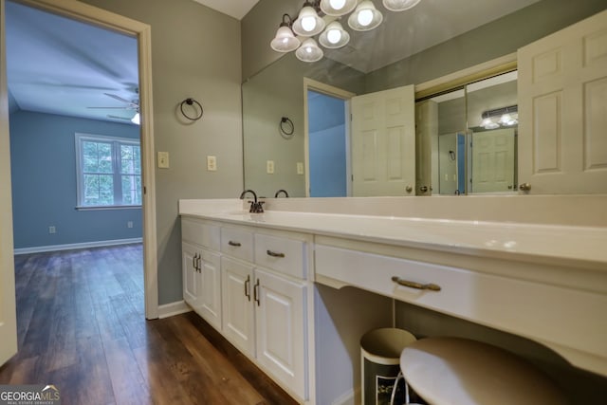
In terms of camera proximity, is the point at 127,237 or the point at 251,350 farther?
the point at 127,237

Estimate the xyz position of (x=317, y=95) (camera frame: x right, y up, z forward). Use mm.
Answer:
(93, 728, 1834)

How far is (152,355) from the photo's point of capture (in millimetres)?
1523

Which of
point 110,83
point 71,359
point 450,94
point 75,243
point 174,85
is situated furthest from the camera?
point 75,243

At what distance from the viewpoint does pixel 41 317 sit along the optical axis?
2008 mm

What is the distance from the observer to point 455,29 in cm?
117

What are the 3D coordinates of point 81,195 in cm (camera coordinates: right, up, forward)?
(-399, 12, 485)

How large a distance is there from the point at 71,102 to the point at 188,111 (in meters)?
3.42

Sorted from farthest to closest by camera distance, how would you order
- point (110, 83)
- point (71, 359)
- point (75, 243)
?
point (75, 243) > point (110, 83) > point (71, 359)

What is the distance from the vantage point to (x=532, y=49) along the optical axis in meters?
0.95

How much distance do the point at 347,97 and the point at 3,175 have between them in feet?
6.37

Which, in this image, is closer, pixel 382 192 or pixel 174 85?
pixel 382 192

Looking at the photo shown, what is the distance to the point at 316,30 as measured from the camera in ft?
5.57

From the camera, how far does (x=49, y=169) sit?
4539 mm

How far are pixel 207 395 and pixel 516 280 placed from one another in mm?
1292

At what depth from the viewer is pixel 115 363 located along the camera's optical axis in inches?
56.8

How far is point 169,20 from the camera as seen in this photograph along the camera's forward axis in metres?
2.08

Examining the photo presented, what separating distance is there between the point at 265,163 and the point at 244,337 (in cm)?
137

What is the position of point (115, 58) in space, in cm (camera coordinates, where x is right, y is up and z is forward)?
(-204, 157, 293)

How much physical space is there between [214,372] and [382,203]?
3.93 feet

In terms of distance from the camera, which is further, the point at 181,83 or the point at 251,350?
the point at 181,83

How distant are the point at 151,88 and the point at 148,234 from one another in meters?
1.07

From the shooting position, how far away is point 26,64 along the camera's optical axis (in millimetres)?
2955
